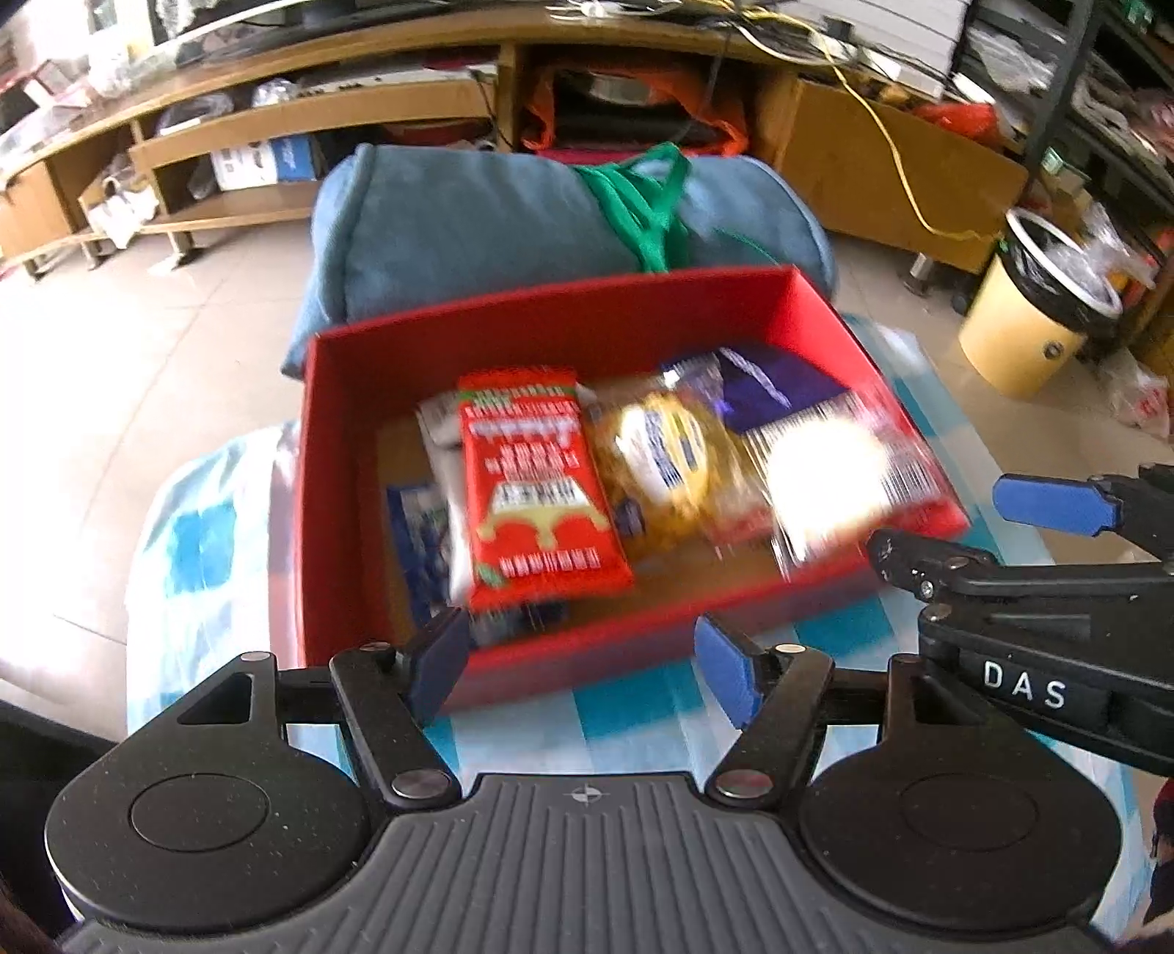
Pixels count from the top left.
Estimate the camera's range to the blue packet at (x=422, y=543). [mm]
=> It's 253 mm away.
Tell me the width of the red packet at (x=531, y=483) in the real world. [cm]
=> Just about 5.7 cm.
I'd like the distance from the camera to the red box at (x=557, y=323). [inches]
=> The red box at (x=557, y=323) sits about 11.2 in away.
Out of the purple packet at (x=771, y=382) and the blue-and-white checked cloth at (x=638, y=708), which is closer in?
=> That would be the blue-and-white checked cloth.
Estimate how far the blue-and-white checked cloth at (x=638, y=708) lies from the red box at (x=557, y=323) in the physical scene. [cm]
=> Looks like 20.0 cm.
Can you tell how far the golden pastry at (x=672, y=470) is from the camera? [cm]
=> Depth: 24.5 cm.
